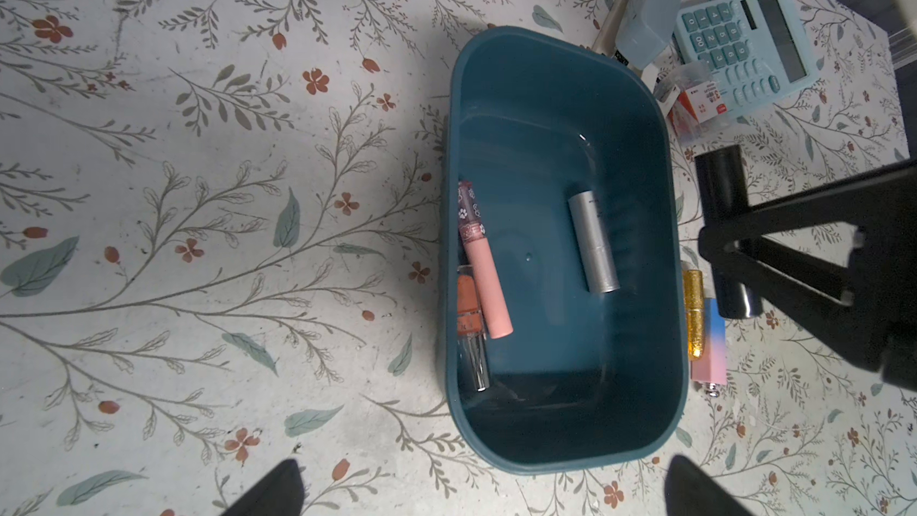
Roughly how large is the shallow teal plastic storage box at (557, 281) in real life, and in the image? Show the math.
True size ≈ 24.3 cm
Edges: (542, 35), (570, 469)
Size in the image = √((570 − 542)² + (469 − 35)²) = 435 px
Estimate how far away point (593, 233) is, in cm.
28.2
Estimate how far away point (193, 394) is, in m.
0.19
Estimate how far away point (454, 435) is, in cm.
24.1
